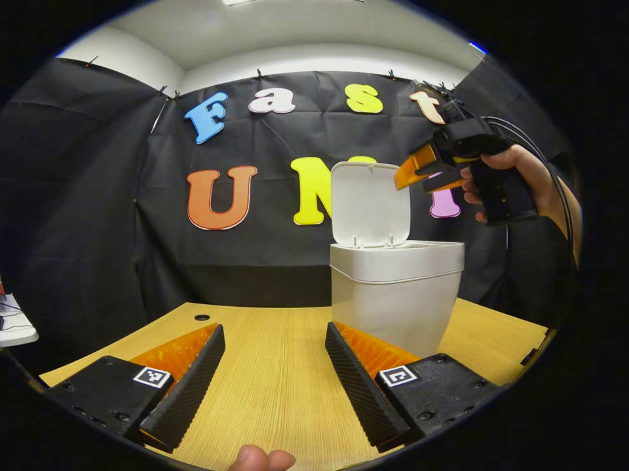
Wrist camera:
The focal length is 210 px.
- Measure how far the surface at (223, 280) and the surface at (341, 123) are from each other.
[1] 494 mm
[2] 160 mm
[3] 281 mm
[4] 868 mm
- 4
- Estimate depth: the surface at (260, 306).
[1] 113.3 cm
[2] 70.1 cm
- 2
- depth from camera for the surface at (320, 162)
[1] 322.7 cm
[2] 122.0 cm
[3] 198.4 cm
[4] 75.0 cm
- 4
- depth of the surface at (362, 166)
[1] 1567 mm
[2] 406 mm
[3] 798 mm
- 2
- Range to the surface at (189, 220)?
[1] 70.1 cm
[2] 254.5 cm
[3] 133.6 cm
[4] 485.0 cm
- 1
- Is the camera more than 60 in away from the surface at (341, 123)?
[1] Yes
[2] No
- 2
